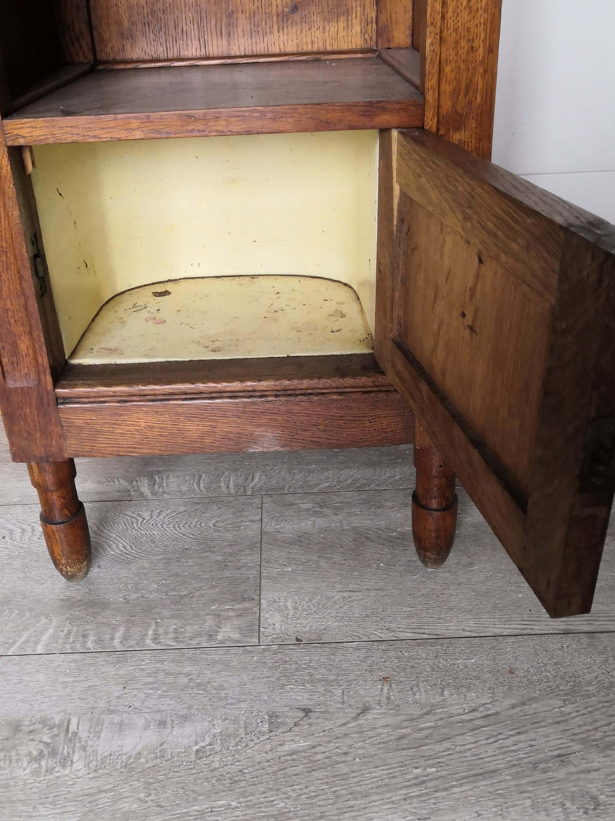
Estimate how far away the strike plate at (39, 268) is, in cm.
58.4
